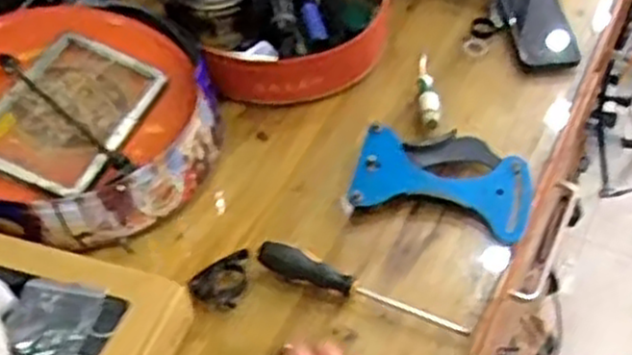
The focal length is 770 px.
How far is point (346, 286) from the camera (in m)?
0.744
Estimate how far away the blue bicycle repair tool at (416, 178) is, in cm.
83.3
